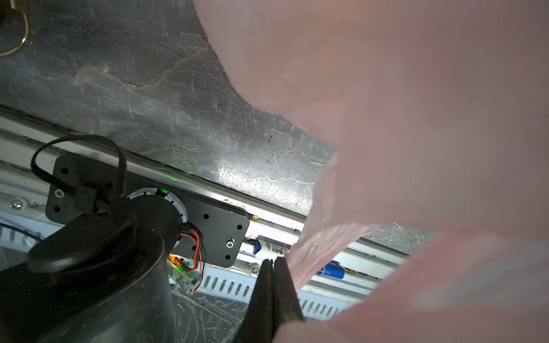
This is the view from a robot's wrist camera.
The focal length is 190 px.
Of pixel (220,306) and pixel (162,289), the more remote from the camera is pixel (220,306).
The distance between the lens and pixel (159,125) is 7.9 inches.
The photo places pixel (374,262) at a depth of 11.0 inches.
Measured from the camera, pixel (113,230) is 4.4 inches away.
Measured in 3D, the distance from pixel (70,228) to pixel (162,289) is 2.5 inches.
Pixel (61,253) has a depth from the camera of 3.7 inches.
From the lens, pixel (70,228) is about 4.4 inches away.
